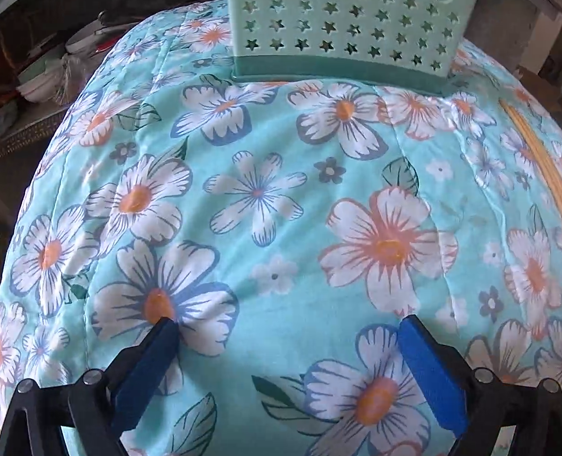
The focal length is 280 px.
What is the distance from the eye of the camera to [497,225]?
0.424 feet

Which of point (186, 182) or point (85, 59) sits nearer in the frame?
point (186, 182)

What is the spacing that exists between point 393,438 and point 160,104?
0.230 m

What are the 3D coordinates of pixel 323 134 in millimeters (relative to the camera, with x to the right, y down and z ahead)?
(25, -56, 157)

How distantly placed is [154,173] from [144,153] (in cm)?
2.0

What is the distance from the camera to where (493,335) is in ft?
0.325

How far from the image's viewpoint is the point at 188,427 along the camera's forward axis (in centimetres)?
7.9

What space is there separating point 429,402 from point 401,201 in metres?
0.100

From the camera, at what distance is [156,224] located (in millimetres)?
123

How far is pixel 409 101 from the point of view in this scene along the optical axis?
0.177 meters

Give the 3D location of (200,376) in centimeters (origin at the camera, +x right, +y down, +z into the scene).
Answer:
(-3.1, 5.6, 9.1)

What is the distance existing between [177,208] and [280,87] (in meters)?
0.110

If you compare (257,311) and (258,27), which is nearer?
(257,311)

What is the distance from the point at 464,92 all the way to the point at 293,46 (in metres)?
0.162

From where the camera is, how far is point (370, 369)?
0.310ft

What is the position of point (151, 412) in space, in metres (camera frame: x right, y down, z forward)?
(-0.052, 0.072, 0.082)

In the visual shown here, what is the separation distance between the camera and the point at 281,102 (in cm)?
16.7

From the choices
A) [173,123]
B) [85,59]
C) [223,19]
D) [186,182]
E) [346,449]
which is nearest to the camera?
[346,449]

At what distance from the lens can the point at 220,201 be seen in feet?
0.432

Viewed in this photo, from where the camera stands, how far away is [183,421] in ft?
0.262

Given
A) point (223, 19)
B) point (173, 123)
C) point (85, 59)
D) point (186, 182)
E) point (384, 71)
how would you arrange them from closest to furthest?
point (186, 182)
point (173, 123)
point (384, 71)
point (223, 19)
point (85, 59)

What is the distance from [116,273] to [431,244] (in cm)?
15.2

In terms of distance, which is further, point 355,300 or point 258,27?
point 258,27
